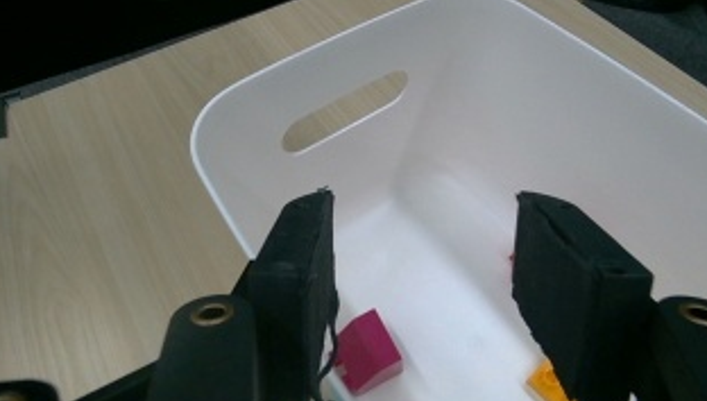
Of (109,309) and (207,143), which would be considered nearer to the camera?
(207,143)

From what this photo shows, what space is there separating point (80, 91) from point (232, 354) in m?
0.448

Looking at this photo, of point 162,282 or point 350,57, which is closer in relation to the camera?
point 350,57

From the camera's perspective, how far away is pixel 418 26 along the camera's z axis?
25.7 cm

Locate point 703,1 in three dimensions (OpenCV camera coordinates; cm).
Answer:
(113.8, -64.9, 151.8)

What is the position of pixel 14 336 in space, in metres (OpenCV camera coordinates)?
(-0.205, 0.083, 0.311)

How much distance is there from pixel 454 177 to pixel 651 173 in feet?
0.462

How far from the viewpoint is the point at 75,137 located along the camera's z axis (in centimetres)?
40.3

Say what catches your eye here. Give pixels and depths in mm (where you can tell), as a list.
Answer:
- magenta brick [368,347]: 264 mm
- orange brick [554,390]

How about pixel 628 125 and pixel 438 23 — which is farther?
pixel 438 23

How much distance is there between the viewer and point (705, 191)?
0.693 feet

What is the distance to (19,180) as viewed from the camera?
1.246 ft

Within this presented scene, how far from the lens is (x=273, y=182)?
27.0 centimetres

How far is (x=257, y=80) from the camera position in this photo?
0.220 metres

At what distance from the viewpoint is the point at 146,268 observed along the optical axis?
335 millimetres

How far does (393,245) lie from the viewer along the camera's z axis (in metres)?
0.332

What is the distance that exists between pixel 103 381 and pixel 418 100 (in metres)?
0.249
